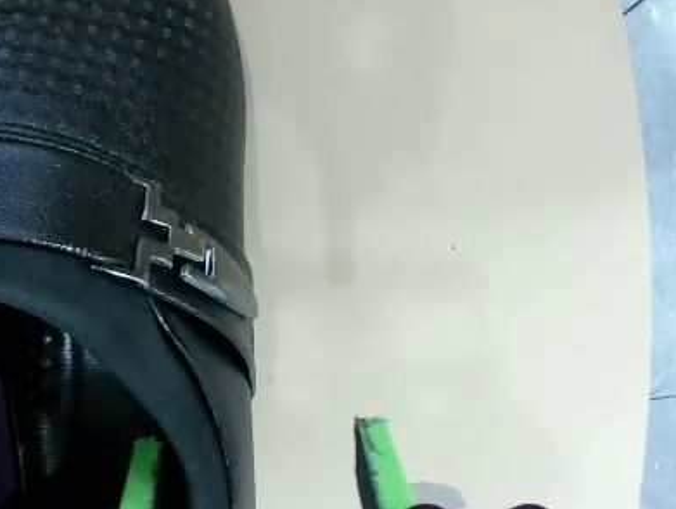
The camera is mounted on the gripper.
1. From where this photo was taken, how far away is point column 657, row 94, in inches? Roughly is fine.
Approximately 45 in.
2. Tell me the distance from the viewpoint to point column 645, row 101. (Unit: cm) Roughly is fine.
115 cm, roughly.
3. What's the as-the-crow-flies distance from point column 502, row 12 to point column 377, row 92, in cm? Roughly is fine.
Somewhere around 5 cm.
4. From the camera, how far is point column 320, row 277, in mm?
Maybe 200 mm.
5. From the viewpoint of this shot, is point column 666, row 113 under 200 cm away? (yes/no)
Yes.
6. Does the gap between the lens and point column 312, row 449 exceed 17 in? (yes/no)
No.
